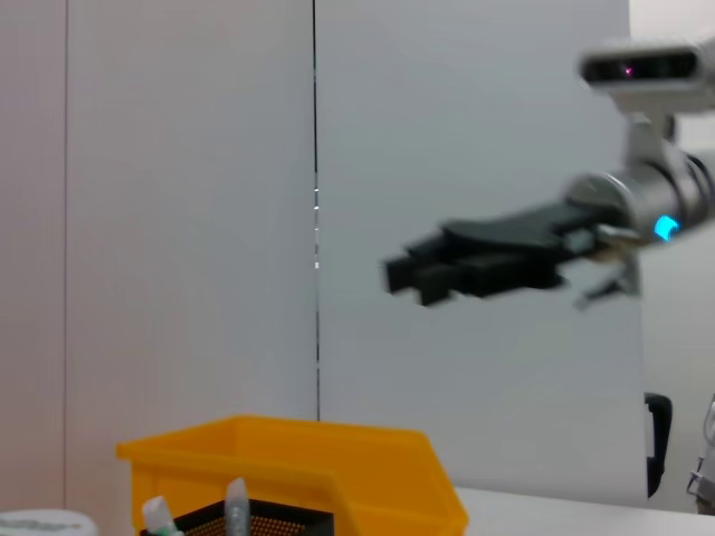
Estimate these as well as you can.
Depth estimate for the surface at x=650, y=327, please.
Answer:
Approx. 231.9 centimetres
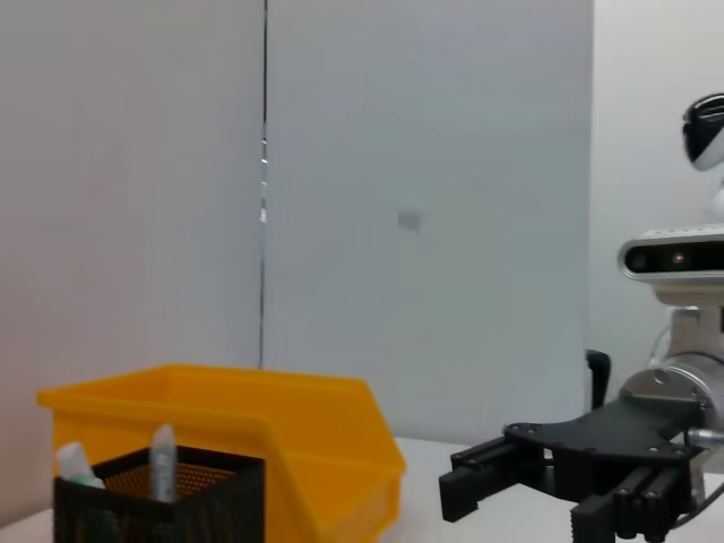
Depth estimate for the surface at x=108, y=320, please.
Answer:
Approx. 66.5 centimetres
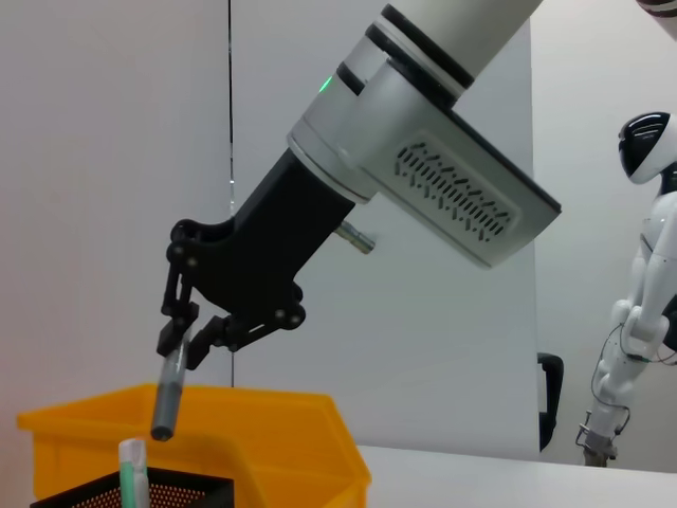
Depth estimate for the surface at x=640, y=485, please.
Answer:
Approx. 65.5 centimetres
